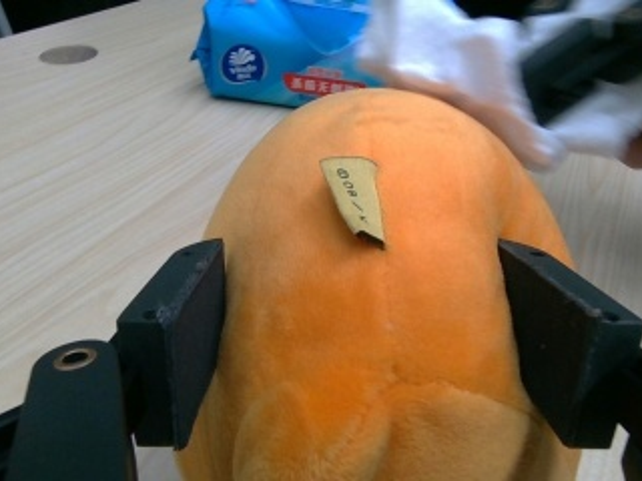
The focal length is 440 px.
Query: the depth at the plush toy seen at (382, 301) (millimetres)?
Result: ~75 mm
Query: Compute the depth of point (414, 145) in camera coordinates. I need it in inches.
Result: ~3.5 in
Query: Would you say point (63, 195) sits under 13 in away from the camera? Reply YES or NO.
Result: YES
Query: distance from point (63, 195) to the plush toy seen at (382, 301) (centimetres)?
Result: ~24.0 cm
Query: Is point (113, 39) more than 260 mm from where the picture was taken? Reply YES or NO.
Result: YES
